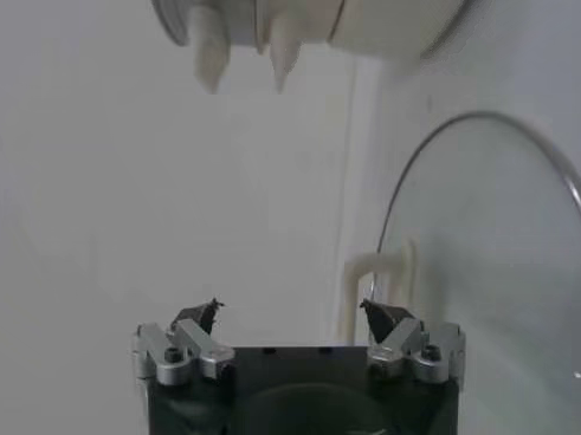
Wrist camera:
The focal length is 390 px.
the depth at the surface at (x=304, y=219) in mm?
624 millimeters
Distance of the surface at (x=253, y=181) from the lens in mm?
606 millimeters
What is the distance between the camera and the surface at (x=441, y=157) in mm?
305 millimeters
